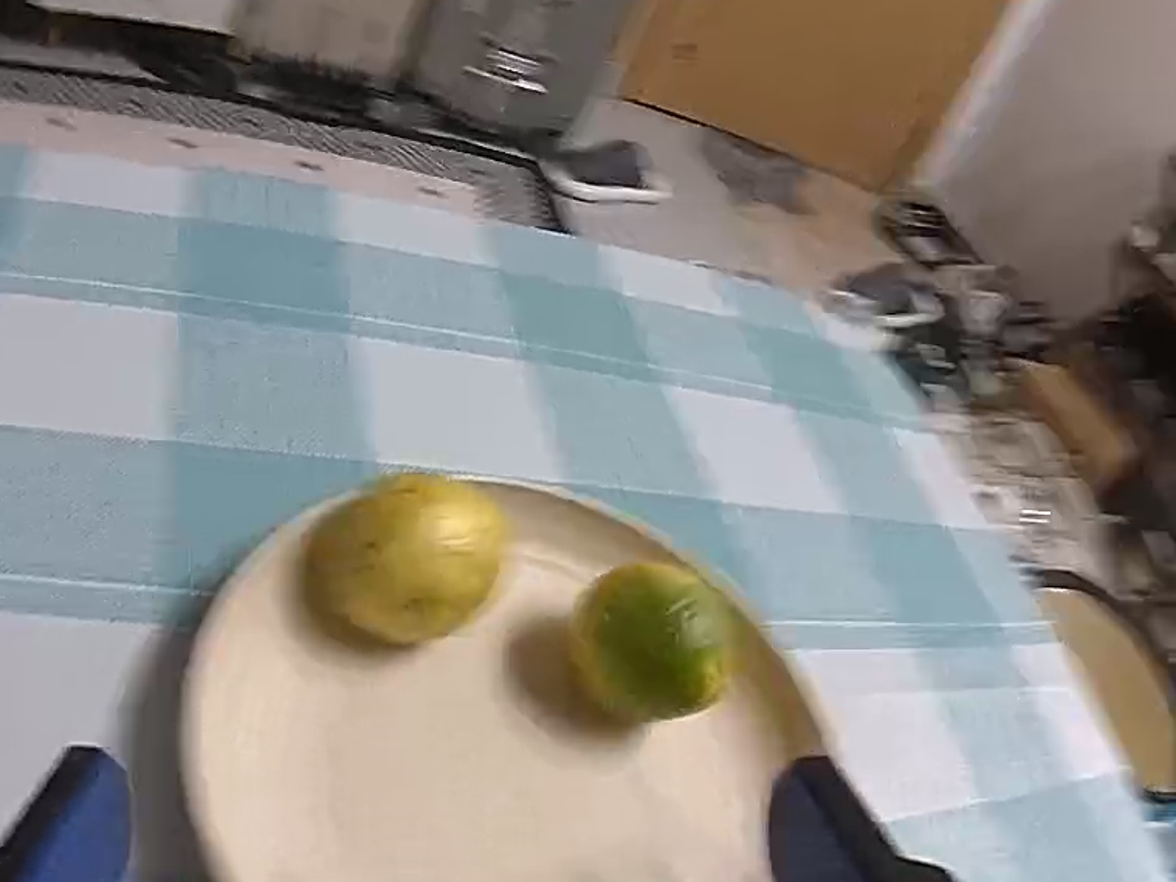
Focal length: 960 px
The yellow citrus fruit at (x=409, y=557) width in cm?
5.4 cm
Give me the depth of the yellow citrus fruit at (x=409, y=557). Use cm.
26.0 cm
